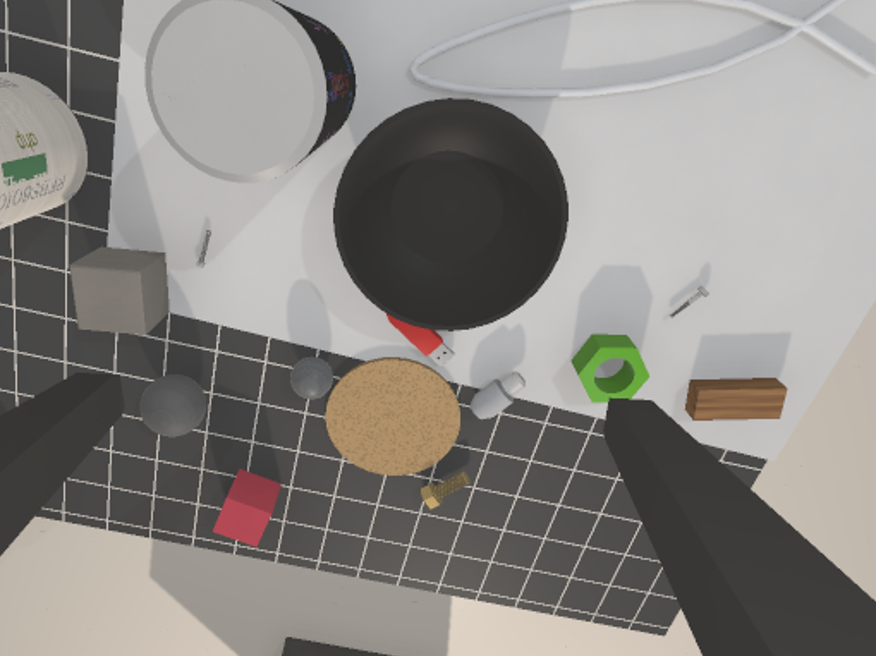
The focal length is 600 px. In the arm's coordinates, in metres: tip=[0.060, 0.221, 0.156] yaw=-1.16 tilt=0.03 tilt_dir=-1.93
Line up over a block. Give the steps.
Block: pixel (121, 291)
Going straight down, the gripper lands at: (399, 178)
Offset right in the picture ~ -0.152 m
Offset up in the picture ~ -0.061 m
Picture right, in the arm's axes = (cos(yaw), sin(yaw)) = (cos(-1.16), sin(-1.16)) = (0.399, -0.917)
Picture up, in the arm's axes = (-sin(yaw), cos(yaw)) = (0.917, 0.399)
Move = offset right * picture right + offset up * picture up = -0.152 * (0.399, -0.917) + (-0.061) * (0.917, 0.399) = (-0.117, 0.115) m
New position = tip + move = (0.060, 0.221) + (-0.117, 0.115) = (-0.057, 0.336) m
Distance to move = sqrt((-0.117)**2 + 0.115**2) = 0.164 m
Lined up to begin with (within 0.02 m)? 0.164 >= 0.02, so no
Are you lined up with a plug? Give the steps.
Plug: pixel (497, 395)
Going straight down, the gripper lands at: (399, 178)
Offset right in the picture ~ 0.066 m
Offset up in the picture ~ -0.130 m
Picture right, in the arm's axes = (cos(yaw), sin(yaw)) = (cos(-1.16), sin(-1.16)) = (0.399, -0.917)
Picture up, in the arm's axes = (-sin(yaw), cos(yaw)) = (0.917, 0.399)
Move = offset right * picture right + offset up * picture up = 0.066 * (0.399, -0.917) + (-0.130) * (0.917, 0.399) = (-0.093, -0.112) m
New position = tip + move = (0.060, 0.221) + (-0.093, -0.112) = (-0.033, 0.109) m
Distance to move = sqrt((-0.093)**2 + (-0.112)**2) = 0.146 m
Lined up (within 0.02 m)? 0.146 >= 0.02, so no
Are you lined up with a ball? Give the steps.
Ball: pixel (311, 378)
Going straight down, the gripper lands at: (399, 178)
Offset right in the picture ~ -0.050 m
Offset up in the picture ~ -0.119 m
Picture right, in the arm's axes = (cos(yaw), sin(yaw)) = (cos(-1.16), sin(-1.16)) = (0.399, -0.917)
Picture up, in the arm's axes = (-sin(yaw), cos(yaw)) = (0.917, 0.399)
Move = offset right * picture right + offset up * picture up = -0.050 * (0.399, -0.917) + (-0.119) * (0.917, 0.399) = (-0.129, -0.002) m
New position = tip + move = (0.060, 0.221) + (-0.129, -0.002) = (-0.069, 0.219) m
Distance to move = sqrt((-0.129)**2 + (-0.002)**2) = 0.129 m
Lined up (within 0.02 m)? 0.129 >= 0.02, so no
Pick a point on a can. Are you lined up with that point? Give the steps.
Can: pixel (246, 83)
Going straight down, the gripper lands at: (399, 178)
Offset right in the picture ~ -0.053 m
Offset up in the picture ~ 0.051 m
Picture right, in the arm's axes = (cos(yaw), sin(yaw)) = (cos(-1.16), sin(-1.16)) = (0.399, -0.917)
Picture up, in the arm's axes = (-sin(yaw), cos(yaw)) = (0.917, 0.399)
Move = offset right * picture right + offset up * picture up = -0.053 * (0.399, -0.917) + 0.051 * (0.917, 0.399) = (0.026, 0.069) m
New position = tip + move = (0.060, 0.221) + (0.026, 0.069) = (0.086, 0.290) m
Distance to move = sqrt(0.026**2 + 0.069**2) = 0.074 m
Lined up (within 0.02 m)? 0.074 >= 0.02, so no
